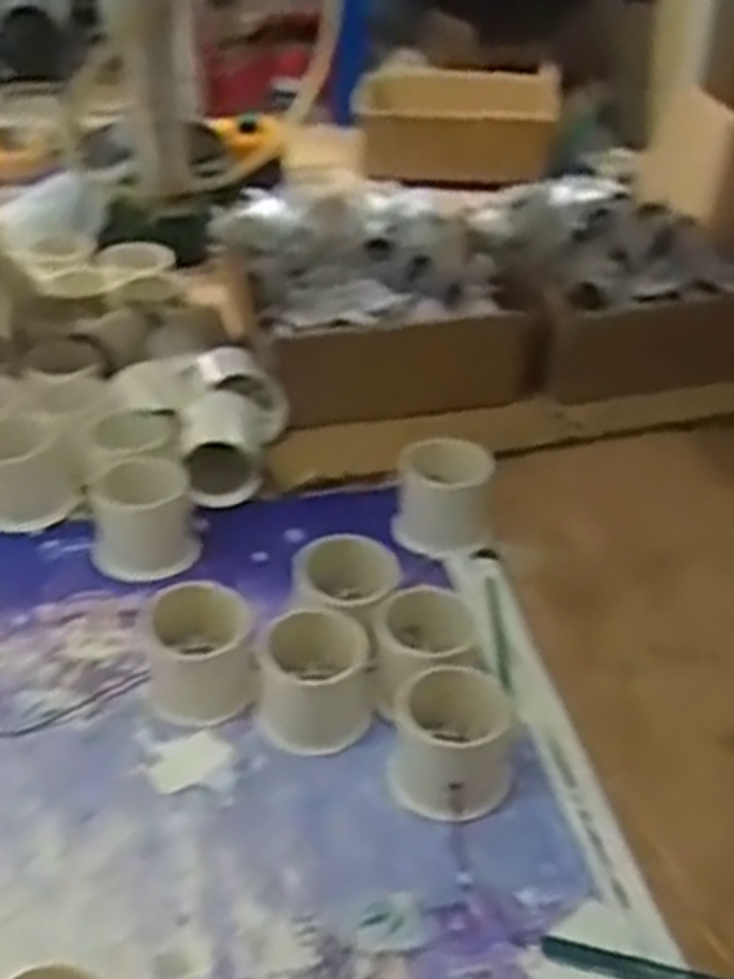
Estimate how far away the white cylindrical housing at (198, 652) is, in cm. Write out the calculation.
Edges: (198, 580), (198, 726)
True size: about 7.3 cm
Size in pixels = 726 - 580 = 146 px
Focal length: about 1110 px
Depth = focal length * true size / size in pixels = 1110 * 7.3 / 146 = 55.5 cm
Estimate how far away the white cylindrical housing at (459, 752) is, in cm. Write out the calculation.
Edges: (453, 664), (453, 822)
True size: about 7.4 cm
Size in pixels = 822 - 664 = 158 px
Depth = focal length * true size / size in pixels = 1110 * 7.4 / 158 = 52.0 cm
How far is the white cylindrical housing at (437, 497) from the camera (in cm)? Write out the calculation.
Edges: (443, 437), (443, 557)
True size: about 7.2 cm
Size in pixels = 557 - 437 = 120 px
Depth = focal length * true size / size in pixels = 1110 * 7.2 / 120 = 66.6 cm
